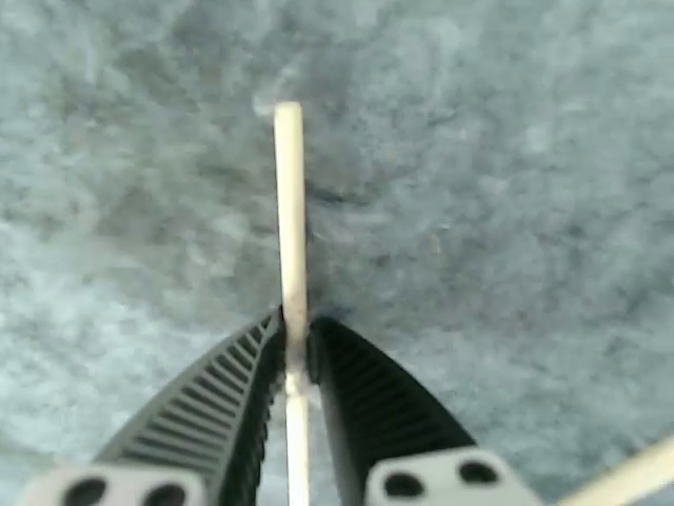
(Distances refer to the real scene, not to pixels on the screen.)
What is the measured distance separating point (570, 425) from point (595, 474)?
0.067 ft

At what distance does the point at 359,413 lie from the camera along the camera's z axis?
0.304ft

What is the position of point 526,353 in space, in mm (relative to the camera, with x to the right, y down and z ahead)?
(48, 24, 120)

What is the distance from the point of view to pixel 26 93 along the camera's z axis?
0.103 meters

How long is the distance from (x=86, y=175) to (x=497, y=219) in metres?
0.094

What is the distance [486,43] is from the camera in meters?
0.093

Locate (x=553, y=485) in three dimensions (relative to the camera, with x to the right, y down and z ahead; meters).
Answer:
(0.062, 0.066, 0.137)

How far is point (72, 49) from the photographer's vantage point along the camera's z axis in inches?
3.85

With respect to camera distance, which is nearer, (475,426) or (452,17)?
(452,17)

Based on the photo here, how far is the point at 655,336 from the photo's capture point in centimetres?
11.7

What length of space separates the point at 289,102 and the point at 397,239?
0.039 meters

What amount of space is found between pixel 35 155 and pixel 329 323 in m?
0.078

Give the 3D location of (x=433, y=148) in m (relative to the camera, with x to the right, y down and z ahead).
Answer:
(0.021, -0.023, 0.101)

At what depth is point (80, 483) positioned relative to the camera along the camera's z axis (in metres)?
0.071

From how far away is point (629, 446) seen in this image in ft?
0.427

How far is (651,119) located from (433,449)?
0.079 meters

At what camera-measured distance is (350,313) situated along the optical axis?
118 mm

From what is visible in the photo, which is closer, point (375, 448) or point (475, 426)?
point (375, 448)

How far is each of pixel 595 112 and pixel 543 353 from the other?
5.8 cm

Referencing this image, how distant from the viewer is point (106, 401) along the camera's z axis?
0.448ft
